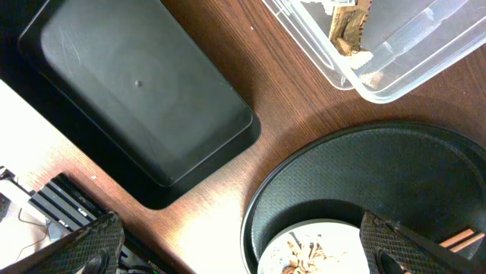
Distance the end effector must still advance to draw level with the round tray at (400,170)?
199 mm in the pointing direction.

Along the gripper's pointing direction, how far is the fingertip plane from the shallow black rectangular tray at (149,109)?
Around 221 mm to go.

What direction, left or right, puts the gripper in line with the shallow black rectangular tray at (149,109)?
Left, as far as I can tell.

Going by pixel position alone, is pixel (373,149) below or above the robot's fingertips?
In the photo, pixel (373,149) is above the robot's fingertips.

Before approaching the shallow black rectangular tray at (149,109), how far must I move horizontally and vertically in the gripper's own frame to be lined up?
Shift 117 mm to the left and 33 mm down.

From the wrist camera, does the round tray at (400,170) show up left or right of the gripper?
The answer is right.

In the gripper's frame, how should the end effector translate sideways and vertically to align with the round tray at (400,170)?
The in-plane displacement from the gripper axis to the round tray at (400,170) amounts to 208 mm to the right and 107 mm down.

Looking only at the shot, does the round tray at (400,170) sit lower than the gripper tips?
No.

